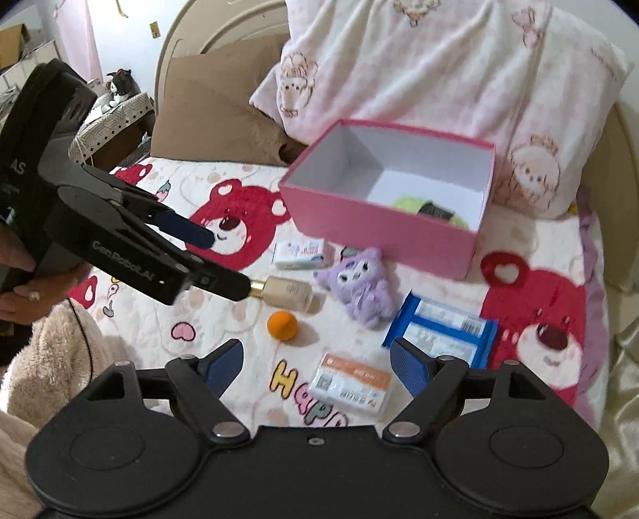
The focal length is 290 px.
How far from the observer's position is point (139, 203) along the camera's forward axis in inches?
7.89

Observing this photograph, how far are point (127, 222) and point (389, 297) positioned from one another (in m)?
0.309

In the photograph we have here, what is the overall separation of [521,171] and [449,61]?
0.213m

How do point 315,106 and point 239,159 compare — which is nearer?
point 315,106

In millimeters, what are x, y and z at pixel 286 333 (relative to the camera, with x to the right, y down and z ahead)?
(-37, 73, 376)

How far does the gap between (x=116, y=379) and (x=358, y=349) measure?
1.046ft

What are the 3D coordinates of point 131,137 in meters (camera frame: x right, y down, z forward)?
(-1.017, -0.769, 1.281)

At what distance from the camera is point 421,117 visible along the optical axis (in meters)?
0.444

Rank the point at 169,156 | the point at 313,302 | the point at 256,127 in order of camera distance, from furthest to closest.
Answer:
the point at 169,156 > the point at 256,127 > the point at 313,302

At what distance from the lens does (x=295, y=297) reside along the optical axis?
1.333ft

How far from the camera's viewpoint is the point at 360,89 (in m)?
0.462

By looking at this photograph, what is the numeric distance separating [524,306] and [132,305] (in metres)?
0.637

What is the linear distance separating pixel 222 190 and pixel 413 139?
42.8 cm

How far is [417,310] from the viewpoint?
360 millimetres

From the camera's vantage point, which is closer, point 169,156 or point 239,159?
point 239,159

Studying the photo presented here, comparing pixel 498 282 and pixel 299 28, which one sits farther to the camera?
pixel 299 28

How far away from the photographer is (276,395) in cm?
34.6

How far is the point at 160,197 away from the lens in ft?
2.295

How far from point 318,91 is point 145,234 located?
19.56 inches

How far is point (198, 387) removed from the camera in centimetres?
7.1

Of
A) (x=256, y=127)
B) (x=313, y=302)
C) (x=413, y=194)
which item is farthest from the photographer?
(x=256, y=127)

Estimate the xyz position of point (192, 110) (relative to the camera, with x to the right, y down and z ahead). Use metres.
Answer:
(-0.350, -0.470, 0.698)

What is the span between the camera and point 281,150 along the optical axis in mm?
607
